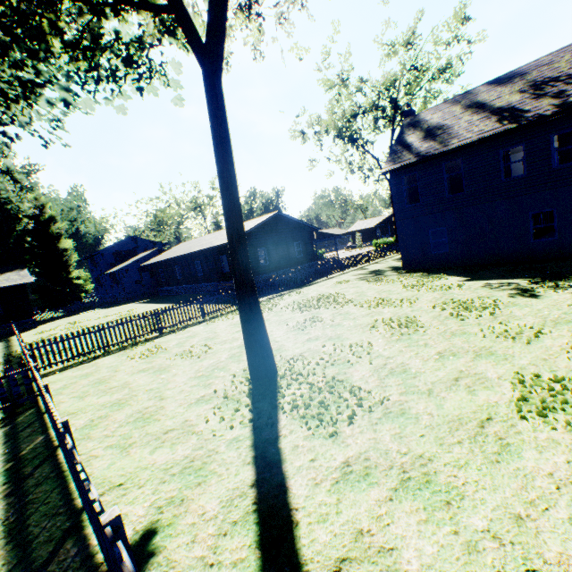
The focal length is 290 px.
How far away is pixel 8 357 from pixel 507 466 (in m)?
22.4

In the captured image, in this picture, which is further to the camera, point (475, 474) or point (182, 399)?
point (182, 399)

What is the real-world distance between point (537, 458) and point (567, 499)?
1.82ft

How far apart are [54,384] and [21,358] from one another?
26.2 feet

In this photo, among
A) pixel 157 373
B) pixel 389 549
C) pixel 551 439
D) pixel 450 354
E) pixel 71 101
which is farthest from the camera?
pixel 71 101

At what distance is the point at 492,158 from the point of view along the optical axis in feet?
51.3

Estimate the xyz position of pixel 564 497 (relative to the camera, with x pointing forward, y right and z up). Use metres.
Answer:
(2.96, 2.88, -2.19)

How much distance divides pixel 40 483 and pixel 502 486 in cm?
675

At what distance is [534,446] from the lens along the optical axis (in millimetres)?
3648

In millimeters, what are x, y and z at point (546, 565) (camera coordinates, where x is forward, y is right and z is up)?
(2439, 2222, -2382)

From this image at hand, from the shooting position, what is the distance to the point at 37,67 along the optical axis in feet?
31.8

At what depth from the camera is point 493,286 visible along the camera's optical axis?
459 inches

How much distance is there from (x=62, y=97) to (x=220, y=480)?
44.4 feet

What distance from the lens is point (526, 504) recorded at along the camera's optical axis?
2961 mm

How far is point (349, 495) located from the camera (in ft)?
11.3

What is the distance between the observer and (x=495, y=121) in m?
15.8

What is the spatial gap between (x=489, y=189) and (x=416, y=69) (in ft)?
63.5

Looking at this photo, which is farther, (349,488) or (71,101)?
(71,101)

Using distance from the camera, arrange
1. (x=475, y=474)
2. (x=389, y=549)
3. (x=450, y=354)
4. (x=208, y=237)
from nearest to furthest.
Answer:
(x=389, y=549), (x=475, y=474), (x=450, y=354), (x=208, y=237)

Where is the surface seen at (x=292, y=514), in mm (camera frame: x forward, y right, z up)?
(3346, 78, -2671)

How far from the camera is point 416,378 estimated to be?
228 inches

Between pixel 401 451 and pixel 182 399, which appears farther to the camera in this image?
pixel 182 399

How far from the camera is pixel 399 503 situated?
3.23m
